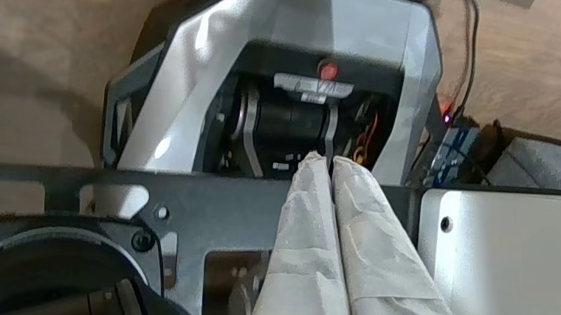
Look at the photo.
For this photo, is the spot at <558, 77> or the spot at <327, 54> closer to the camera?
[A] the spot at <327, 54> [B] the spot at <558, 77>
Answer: [A]
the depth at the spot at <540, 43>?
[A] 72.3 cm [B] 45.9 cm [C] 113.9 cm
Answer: [C]
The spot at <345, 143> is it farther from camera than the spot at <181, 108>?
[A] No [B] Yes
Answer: [B]
